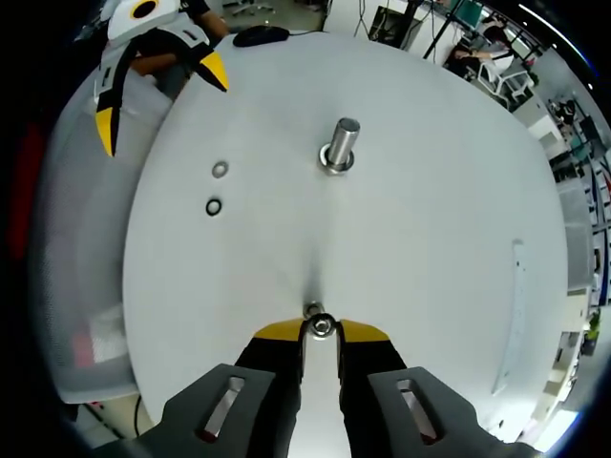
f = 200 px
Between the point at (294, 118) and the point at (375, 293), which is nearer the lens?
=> the point at (375, 293)
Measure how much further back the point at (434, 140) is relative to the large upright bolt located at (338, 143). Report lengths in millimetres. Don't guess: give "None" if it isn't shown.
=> approximately 74 mm
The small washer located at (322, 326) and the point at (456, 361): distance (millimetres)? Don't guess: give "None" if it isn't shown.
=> approximately 213 mm
